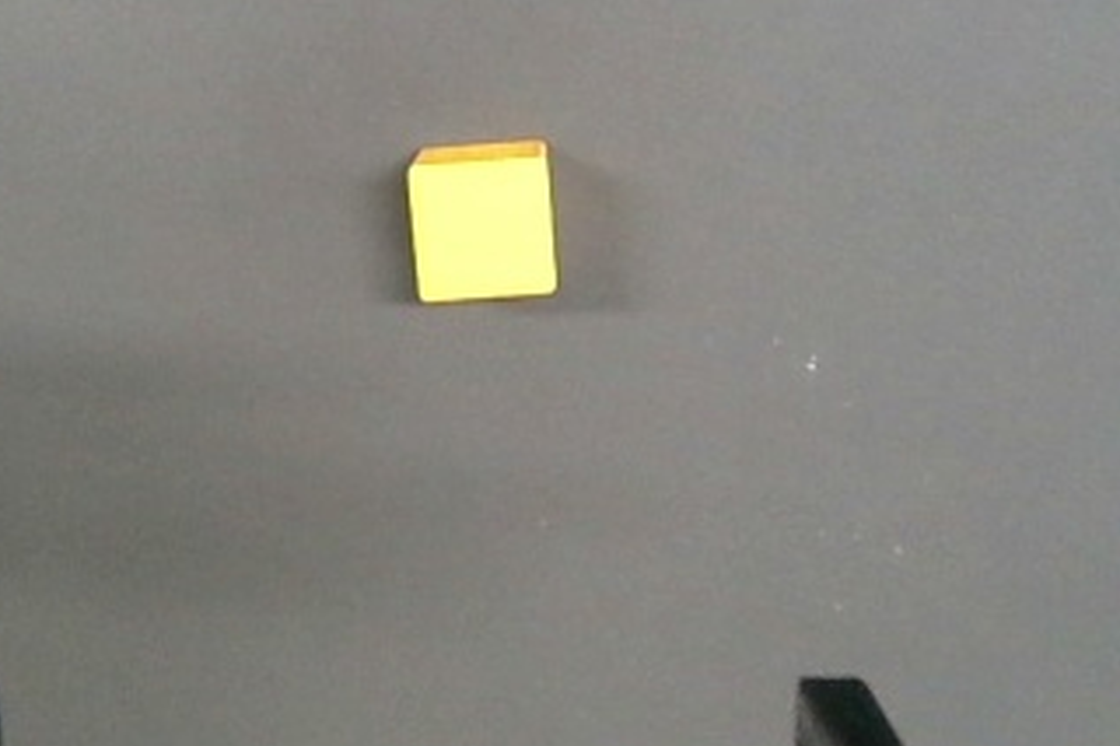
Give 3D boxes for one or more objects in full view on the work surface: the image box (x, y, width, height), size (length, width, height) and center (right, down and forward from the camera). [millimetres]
1. yellow cube: [410, 140, 146, 165]; [53, 50, 52]; [-28, -59, 509] mm

